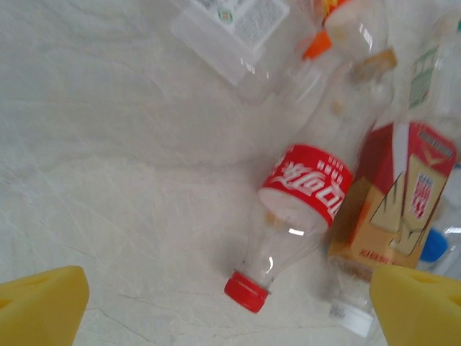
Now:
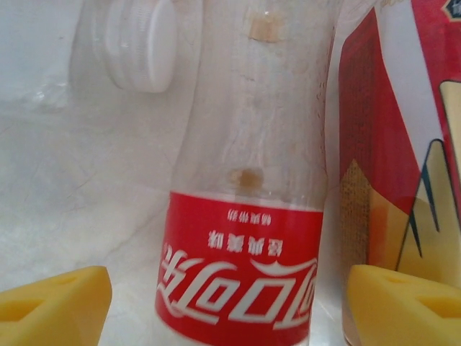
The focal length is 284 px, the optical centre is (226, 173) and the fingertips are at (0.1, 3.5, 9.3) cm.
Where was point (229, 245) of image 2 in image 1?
[325, 169]
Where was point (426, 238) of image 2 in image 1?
[388, 205]
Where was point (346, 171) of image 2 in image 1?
[358, 179]
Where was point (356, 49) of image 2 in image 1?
[377, 136]
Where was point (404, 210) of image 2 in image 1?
[383, 193]
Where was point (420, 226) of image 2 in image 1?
[387, 200]
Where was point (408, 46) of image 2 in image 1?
[402, 139]
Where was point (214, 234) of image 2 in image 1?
[320, 162]
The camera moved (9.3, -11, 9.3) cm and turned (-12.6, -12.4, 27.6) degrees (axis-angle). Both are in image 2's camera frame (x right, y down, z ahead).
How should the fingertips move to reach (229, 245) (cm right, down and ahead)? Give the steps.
Same point in image 1: (325, 169)
Lens distortion: small
Without the rotation = (325, 169) rotated by (12.6, 12.4, -27.6) degrees = (374, 34)
Disparity in y = 34 - 245 = -211 px
Pixels from centre = 34 - 173 = -139 px
Depth = (focal length × move down - pixels from centre × move ahead) / disparity = (284 × (-11) - (-139) × 9.3) / (-211) = (-3124 - (-1292.7)) / (-211) = -1831.3 / (-211) = 8.7 cm
Right of the camera = (x - centre x) × depth / focal length = (229 - 226) × 8.7 / 284 = 0.1 cm
Down from the camera = (y - centre y) × depth / focal length = (245 - 173) × 8.7 / 284 = 2.2 cm
Offset = (right, down, depth) - fingertips = (0.1, 2.2, 8.7) - (0.1, 3.5, 9.3) = (0.0, -1.3, -0.6) cm
Is that point where the fingertips would close? maybe
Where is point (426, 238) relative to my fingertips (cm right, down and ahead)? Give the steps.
Same point in image 1: (388, 205)
Lens distortion: small
Without the rotation = (388, 205) rotated by (12.6, 12.4, -27.6) degrees = (467, 32)
Disparity in y = 32 - 238 = -206 px
Pixels from centre = 32 - 173 = -141 px
Depth = (focal length × move down - pixels from centre × move ahead) / disparity = (284 × (-11) - (-141) × 9.3) / (-206) = (-3124 - (-1311.3)) / (-206) = -1812.7 / (-206) = 8.8 cm
Right of the camera = (x - centre x) × depth / focal length = (426 - 226) × 8.8 / 284 = 6.2 cm
Down from the camera = (y - centre y) × depth / focal length = (238 - 173) × 8.8 / 284 = 2.0 cm
Offset = (right, down, depth) - fingertips = (6.2, 2.0, 8.8) - (0.1, 3.5, 9.3) = (6.1, -1.5, -0.5) cm
Is that point where the fingertips would close? no
